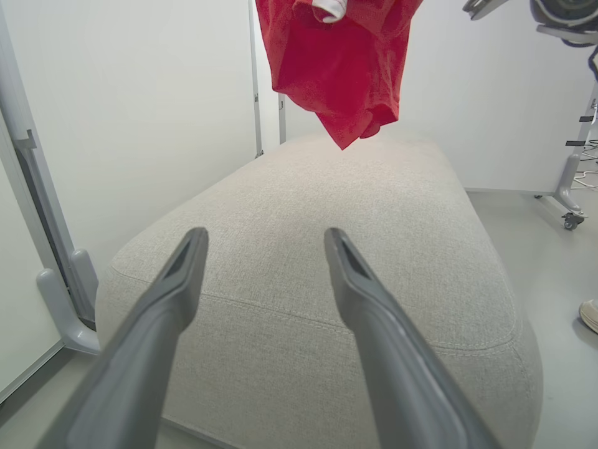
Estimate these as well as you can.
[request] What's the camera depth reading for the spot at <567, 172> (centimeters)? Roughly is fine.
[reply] About 124 centimetres.
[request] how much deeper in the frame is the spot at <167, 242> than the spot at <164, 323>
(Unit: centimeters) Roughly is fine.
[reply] About 36 centimetres.
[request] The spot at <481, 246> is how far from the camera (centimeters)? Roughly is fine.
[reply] About 41 centimetres.
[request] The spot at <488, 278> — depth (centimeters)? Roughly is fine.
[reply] About 35 centimetres.
